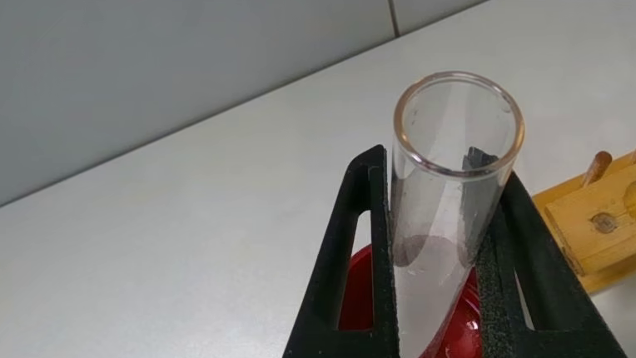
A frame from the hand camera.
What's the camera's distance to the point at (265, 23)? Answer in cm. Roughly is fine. Close to 35 cm.
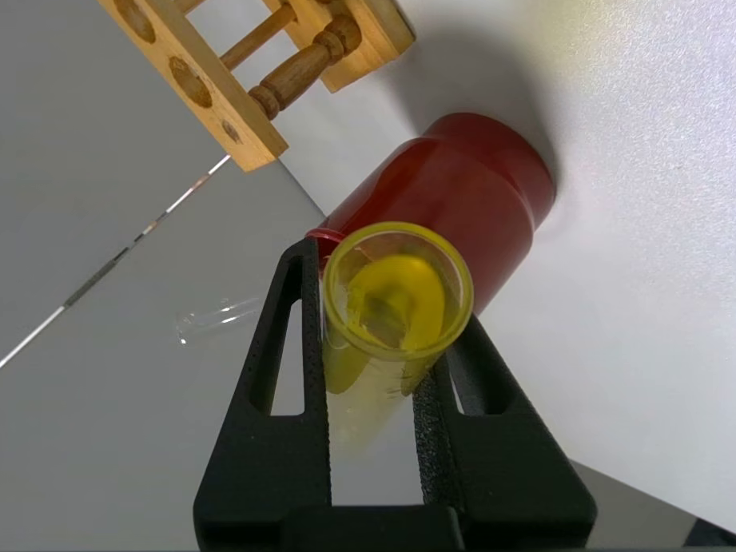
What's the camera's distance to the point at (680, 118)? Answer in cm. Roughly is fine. Close to 18 cm.
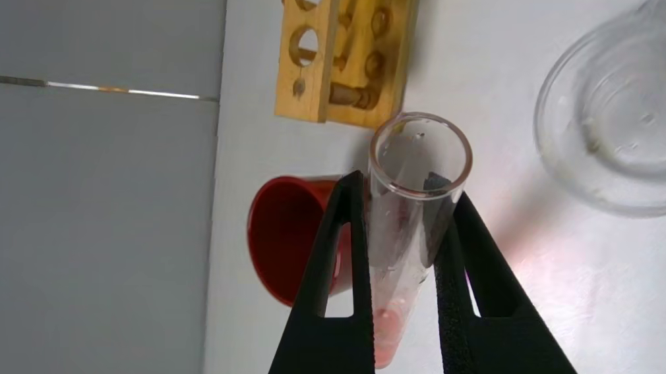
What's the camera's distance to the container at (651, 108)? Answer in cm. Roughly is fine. Close to 21 cm.
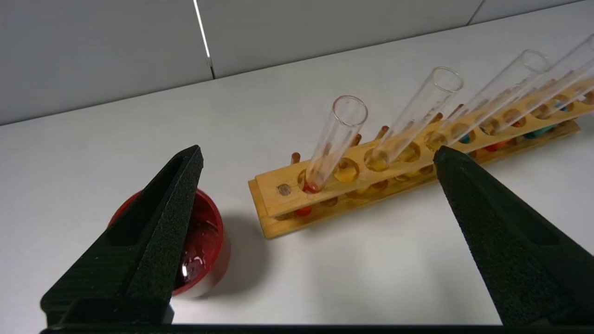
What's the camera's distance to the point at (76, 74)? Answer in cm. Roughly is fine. Close to 32 cm.
